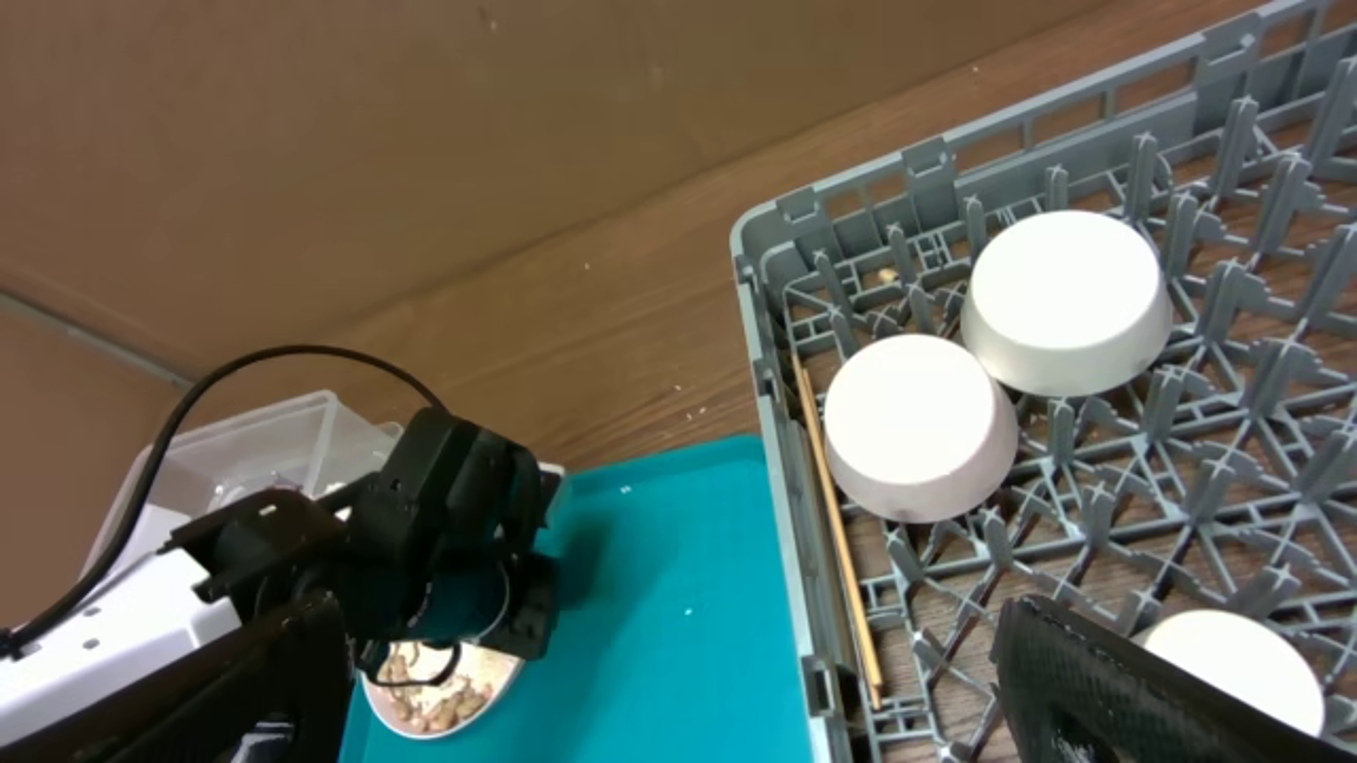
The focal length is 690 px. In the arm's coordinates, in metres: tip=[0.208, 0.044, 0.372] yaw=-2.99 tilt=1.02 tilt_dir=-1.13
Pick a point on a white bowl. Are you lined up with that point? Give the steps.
White bowl: pixel (1067, 314)
Where the gripper would land, going straight down: (953, 742)
Error right in the image ≈ 0.110 m
Error up in the image ≈ 0.211 m
Image right, in the arm's axes = (cos(yaw), sin(yaw)) = (cos(-2.99), sin(-2.99)) = (-0.989, -0.151)
Image up, in the arm's axes = (-sin(yaw), cos(yaw)) = (0.151, -0.989)
Move = error right · image right + error up · image up = 0.110 · (-0.989, -0.151) + 0.211 · (0.151, -0.989) = (-0.077, -0.225) m
Goal = tip + move = (0.208, 0.044) + (-0.077, -0.225) = (0.131, -0.181) m
Length of the move = √((-0.077)² + (-0.225)²) = 0.238 m
Lined up (within 0.02 m)? 0.238 ≥ 0.02, so no
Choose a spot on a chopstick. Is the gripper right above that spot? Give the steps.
Chopstick: pixel (802, 380)
Where the gripper would land, going straight down: (953, 742)
Error right in the image ≈ -0.063 m
Error up in the image ≈ 0.246 m
Image right, in the arm's axes = (cos(yaw), sin(yaw)) = (cos(-2.99), sin(-2.99)) = (-0.989, -0.151)
Image up, in the arm's axes = (-sin(yaw), cos(yaw)) = (0.151, -0.989)
Move = error right · image right + error up · image up = -0.063 · (-0.989, -0.151) + 0.246 · (0.151, -0.989) = (0.099, -0.234) m
Goal = tip + move = (0.208, 0.044) + (0.099, -0.234) = (0.307, -0.190) m
Length of the move = √(0.099² + (-0.234)²) = 0.254 m
Lined up (within 0.02 m)? 0.254 ≥ 0.02, so no
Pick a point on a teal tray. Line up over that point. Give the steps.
Teal tray: pixel (666, 677)
Where the gripper would land, going straight down: (953, 742)
Error right in the image ≈ -0.184 m
Error up in the image ≈ 0.044 m
Image right, in the arm's axes = (cos(yaw), sin(yaw)) = (cos(-2.99), sin(-2.99)) = (-0.989, -0.151)
Image up, in the arm's axes = (-sin(yaw), cos(yaw)) = (0.151, -0.989)
Move = error right · image right + error up · image up = -0.184 · (-0.989, -0.151) + 0.044 · (0.151, -0.989) = (0.189, -0.016) m
Goal = tip + move = (0.208, 0.044) + (0.189, -0.016) = (0.397, 0.028) m
Length of the move = √(0.189² + (-0.016)²) = 0.190 m
Lined up to begin with (within 0.02 m)? 0.190 ≥ 0.02, so no
